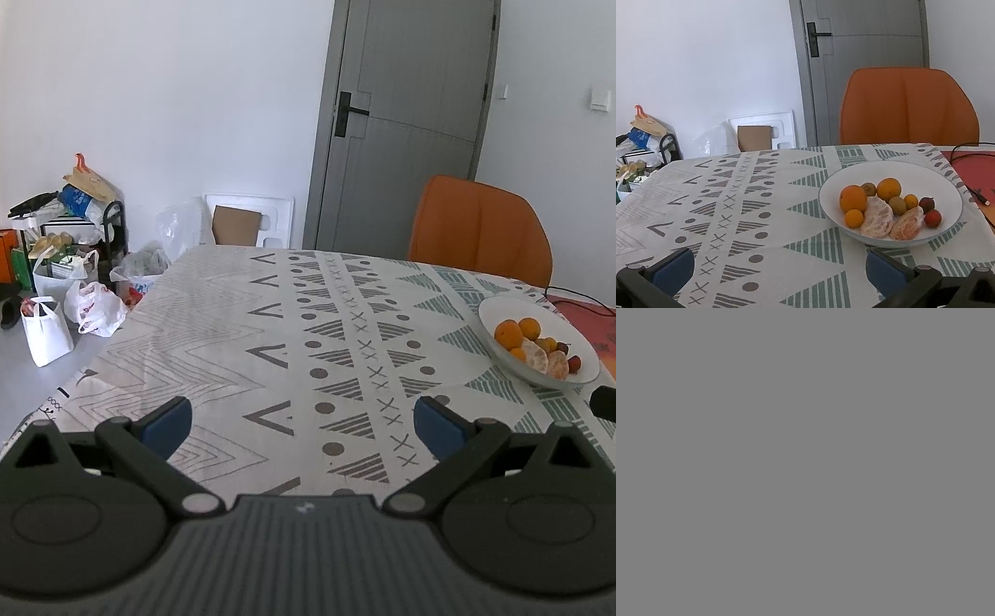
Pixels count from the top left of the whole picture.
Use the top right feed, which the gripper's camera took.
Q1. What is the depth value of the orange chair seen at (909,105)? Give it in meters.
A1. 0.848

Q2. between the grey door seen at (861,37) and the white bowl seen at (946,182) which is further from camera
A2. grey door

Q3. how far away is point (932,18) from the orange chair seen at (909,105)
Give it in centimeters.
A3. 103.5

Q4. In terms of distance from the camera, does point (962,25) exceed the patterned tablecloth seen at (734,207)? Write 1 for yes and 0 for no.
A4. 1

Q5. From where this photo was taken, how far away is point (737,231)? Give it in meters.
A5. 0.370

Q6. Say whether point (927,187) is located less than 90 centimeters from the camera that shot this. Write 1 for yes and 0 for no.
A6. 1

